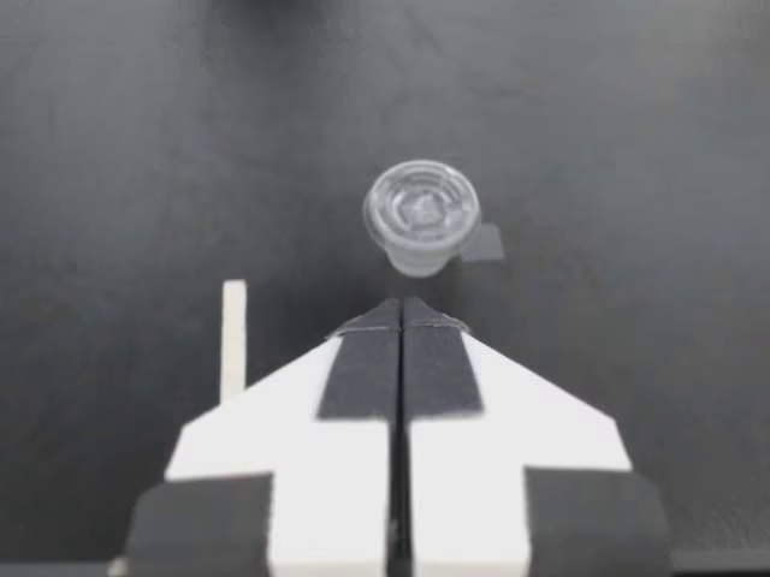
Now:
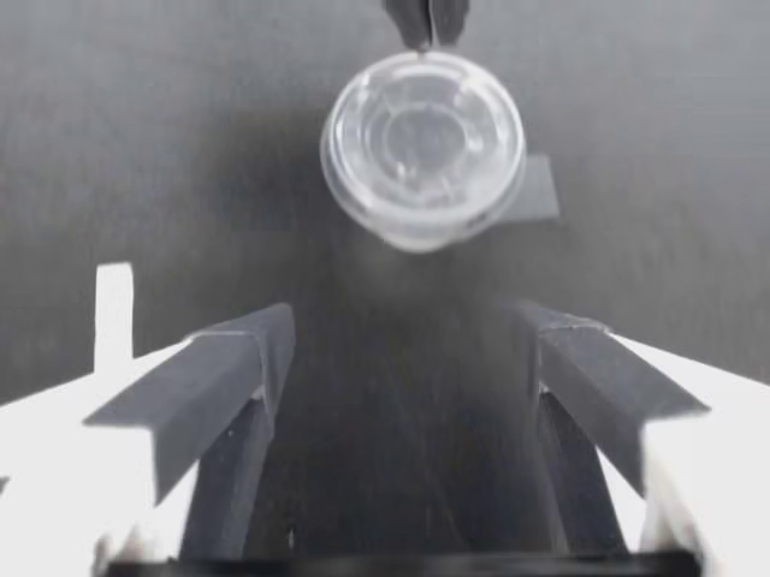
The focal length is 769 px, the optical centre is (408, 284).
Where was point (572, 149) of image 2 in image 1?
[512, 220]
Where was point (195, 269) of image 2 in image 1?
[283, 284]
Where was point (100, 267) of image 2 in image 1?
[225, 282]
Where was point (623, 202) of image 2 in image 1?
[544, 251]
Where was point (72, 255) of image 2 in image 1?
[209, 274]
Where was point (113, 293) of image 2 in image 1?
[234, 297]
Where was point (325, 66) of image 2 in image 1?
[362, 170]
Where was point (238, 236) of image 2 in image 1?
[309, 266]
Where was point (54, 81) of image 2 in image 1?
[197, 175]
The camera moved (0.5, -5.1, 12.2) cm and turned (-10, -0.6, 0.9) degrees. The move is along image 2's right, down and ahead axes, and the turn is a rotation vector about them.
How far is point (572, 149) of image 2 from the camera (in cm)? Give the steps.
Same point in image 1: (512, 220)
Lens distortion: small
Without the rotation = (512, 220) rotated by (10, 0.6, -0.9) degrees = (521, 79)
Shift in y = 79 - 149 = -70 px
Pixels from centre = 79 - 284 = -205 px
Depth = (focal length * move down - pixels from centre * move ahead) / shift = (769 * (-5.1) - (-205) * 12.2) / (-70) = (-3921.9 - (-2501)) / (-70) = -1420.9 / (-70) = 20.3 cm
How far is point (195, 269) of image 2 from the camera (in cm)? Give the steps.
Same point in image 1: (283, 284)
Lens distortion: small
Without the rotation = (283, 284) rotated by (10, 0.6, -0.9) degrees = (288, 150)
Shift in y = 150 - 269 = -119 px
Pixels from centre = 150 - 284 = -134 px
Depth = (focal length * move down - pixels from centre * move ahead) / shift = (769 * (-5.1) - (-134) * 12.2) / (-119) = (-3921.9 - (-1634.8)) / (-119) = -2287.1 / (-119) = 19.2 cm
